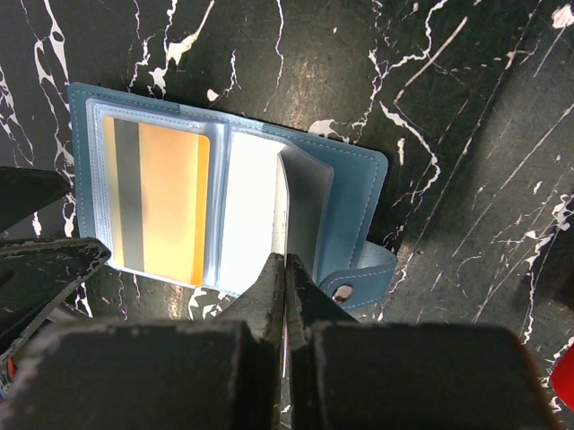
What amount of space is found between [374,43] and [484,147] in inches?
2.28

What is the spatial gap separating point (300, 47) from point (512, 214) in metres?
0.109

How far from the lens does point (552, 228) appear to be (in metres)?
0.135

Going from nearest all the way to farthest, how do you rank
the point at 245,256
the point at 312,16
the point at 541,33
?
1. the point at 541,33
2. the point at 312,16
3. the point at 245,256

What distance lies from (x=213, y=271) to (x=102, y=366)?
164 millimetres

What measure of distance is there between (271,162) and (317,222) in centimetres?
3.5

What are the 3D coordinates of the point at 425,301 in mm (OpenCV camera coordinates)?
(64, 39, 166)

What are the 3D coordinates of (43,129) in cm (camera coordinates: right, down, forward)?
(-15.3, -5.6, 21.6)

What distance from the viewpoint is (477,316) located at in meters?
0.160

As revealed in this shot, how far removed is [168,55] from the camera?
16.6 cm

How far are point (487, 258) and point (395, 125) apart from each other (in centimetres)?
6.9

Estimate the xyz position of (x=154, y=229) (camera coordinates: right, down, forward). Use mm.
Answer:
(-72, 6, 185)

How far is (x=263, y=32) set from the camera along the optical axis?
0.147 metres

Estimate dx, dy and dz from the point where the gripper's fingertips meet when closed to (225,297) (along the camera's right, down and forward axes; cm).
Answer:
(-3.8, 2.9, 6.4)

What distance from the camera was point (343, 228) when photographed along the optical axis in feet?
0.530

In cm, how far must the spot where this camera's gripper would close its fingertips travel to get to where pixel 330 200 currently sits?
3.5

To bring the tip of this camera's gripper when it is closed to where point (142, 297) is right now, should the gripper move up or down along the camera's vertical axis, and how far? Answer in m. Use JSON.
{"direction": "down", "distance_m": 0.035}

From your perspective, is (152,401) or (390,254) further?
(390,254)

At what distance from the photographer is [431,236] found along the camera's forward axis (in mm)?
153

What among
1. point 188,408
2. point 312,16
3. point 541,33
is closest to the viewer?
point 188,408

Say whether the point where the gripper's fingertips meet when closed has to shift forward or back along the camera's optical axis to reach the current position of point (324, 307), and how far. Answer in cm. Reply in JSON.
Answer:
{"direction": "back", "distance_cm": 6.0}

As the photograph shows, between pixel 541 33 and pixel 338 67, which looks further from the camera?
pixel 338 67

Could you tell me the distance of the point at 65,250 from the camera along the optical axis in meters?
0.143

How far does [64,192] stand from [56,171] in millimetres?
23

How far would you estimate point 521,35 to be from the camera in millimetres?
117

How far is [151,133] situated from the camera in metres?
0.162

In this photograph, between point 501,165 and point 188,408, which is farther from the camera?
point 501,165
